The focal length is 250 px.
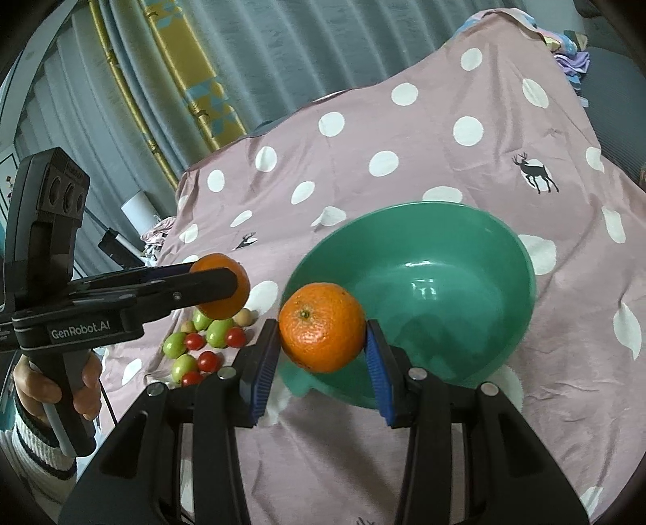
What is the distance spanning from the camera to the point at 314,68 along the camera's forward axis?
75.8cm

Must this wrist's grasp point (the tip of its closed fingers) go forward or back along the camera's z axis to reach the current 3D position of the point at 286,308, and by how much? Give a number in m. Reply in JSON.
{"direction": "back", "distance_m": 0.018}

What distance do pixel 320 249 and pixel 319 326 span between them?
15.9 centimetres

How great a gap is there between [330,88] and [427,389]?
1.060 meters

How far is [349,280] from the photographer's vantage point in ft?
0.898

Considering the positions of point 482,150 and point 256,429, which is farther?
point 482,150

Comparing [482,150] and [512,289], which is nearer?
[512,289]

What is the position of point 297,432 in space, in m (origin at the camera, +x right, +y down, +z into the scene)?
(-0.020, 0.127, 0.154)

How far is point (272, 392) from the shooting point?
0.650 feet

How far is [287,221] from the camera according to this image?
514mm

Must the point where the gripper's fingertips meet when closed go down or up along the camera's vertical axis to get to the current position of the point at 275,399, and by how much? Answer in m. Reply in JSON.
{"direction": "down", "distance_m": 0.081}

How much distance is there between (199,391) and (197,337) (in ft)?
1.030

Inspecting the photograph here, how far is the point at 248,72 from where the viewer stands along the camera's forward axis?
2.525ft

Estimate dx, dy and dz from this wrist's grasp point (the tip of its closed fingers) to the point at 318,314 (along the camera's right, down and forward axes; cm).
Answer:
(-0.4, -1.5, -2.7)

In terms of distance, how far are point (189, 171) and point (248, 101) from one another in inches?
16.92

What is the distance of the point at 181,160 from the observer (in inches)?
37.42

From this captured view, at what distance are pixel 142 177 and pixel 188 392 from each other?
4.988 ft

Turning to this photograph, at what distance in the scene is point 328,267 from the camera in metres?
0.258

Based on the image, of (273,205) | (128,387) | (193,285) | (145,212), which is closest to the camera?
(193,285)

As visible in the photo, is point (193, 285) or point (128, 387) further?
point (128, 387)

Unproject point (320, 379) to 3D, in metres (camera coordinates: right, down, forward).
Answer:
(-0.002, 0.074, 0.146)

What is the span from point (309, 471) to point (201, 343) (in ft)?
0.838

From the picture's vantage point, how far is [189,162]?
3.196 ft

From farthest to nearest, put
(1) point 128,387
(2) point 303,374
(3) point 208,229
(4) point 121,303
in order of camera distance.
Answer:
(3) point 208,229
(1) point 128,387
(2) point 303,374
(4) point 121,303

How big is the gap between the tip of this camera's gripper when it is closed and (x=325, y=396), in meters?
0.096

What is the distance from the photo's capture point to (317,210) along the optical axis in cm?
49.3

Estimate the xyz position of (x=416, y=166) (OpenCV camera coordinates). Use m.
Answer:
(0.184, -0.193, 0.446)
